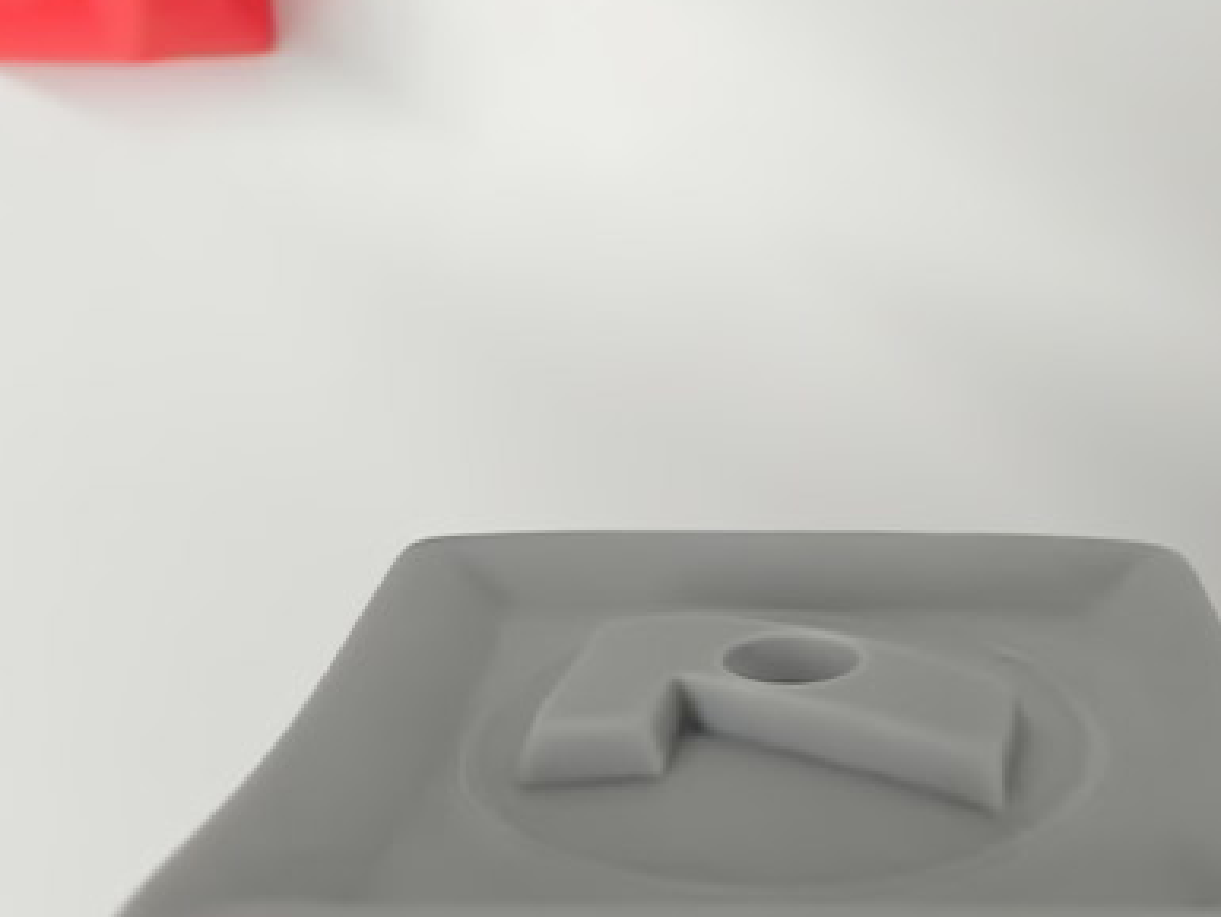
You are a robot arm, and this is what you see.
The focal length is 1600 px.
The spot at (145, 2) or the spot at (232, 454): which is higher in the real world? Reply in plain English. Of the spot at (145, 2) and the spot at (232, 454), the spot at (145, 2) is higher.
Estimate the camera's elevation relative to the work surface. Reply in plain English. The lens's height over the work surface is 10.3 in.
